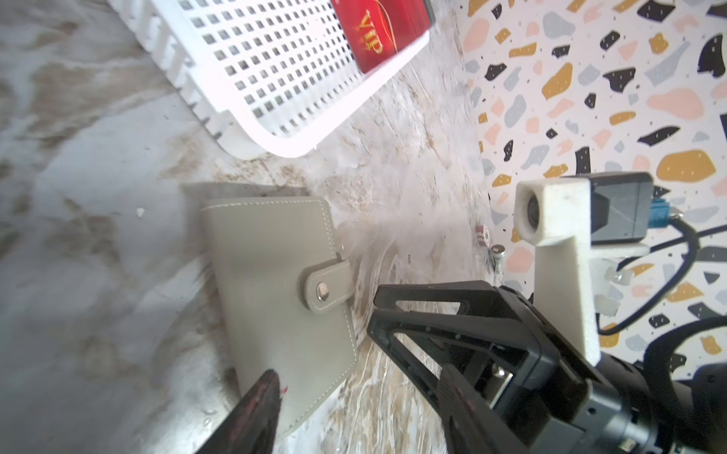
Q1. what's the in-plane offset to the basket at x=275, y=89 from the tool tip's line
Roughly is fine.
A1. 5 cm to the left / 9 cm up

Q2. Depth estimate for the basket at x=275, y=89, please. Roughly is fine.
A2. 15 cm

